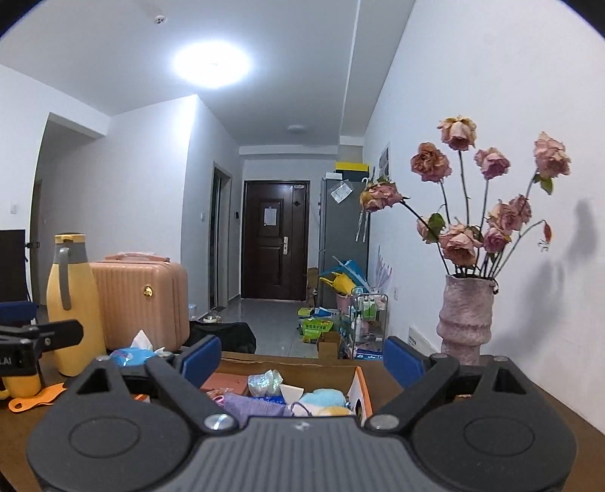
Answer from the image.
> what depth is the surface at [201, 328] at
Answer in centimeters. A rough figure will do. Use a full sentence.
From where the picture was taken, the surface at [201, 328] is about 129 cm away.
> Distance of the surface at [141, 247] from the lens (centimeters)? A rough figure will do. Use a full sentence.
The distance between the lens and the surface at [141, 247] is 275 cm.
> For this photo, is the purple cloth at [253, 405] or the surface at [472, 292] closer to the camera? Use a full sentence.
The nearer to the camera, of the purple cloth at [253, 405] and the surface at [472, 292], is the purple cloth at [253, 405].
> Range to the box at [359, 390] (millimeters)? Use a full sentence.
The camera is separated from the box at [359, 390] by 430 mm.
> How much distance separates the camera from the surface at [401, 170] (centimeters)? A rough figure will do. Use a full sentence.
In camera coordinates, the surface at [401, 170] has a depth of 179 cm.
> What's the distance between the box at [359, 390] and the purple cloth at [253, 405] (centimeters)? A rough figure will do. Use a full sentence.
The box at [359, 390] and the purple cloth at [253, 405] are 18 cm apart.
